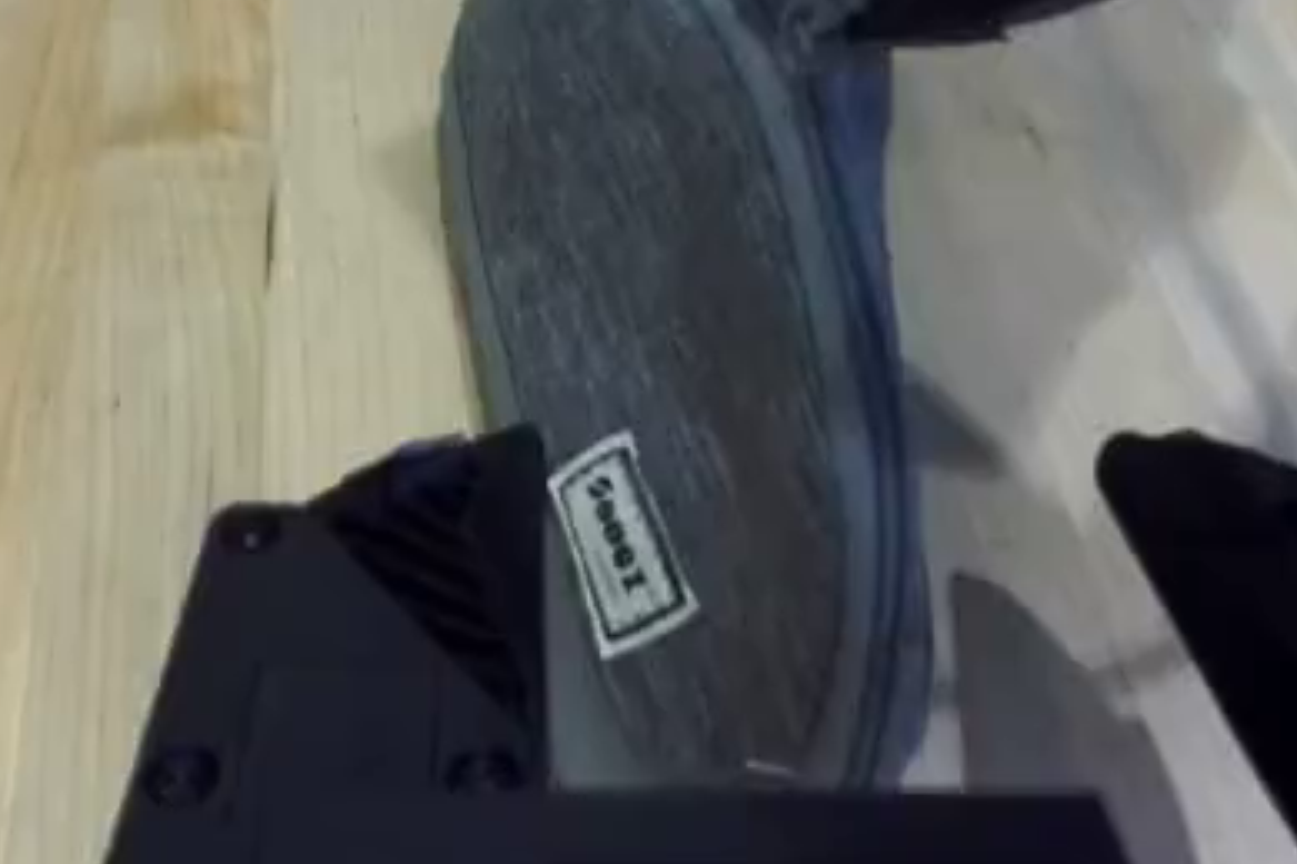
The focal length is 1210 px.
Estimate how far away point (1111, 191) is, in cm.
33.0
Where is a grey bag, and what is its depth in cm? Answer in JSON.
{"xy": [661, 158], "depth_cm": 22.3}
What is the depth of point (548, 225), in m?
0.248
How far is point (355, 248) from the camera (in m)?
0.307
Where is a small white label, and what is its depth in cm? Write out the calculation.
Pixel: (638, 598)
Edges: (580, 455), (653, 641)
Size in the image = √((653 − 580)² + (641 − 455)²) = 200 px
Actual size ≈ 3.8 cm
Distance from the camera = focal length × actual size / size in the image = 1210 × 3.8 / 200 = 23.0 cm
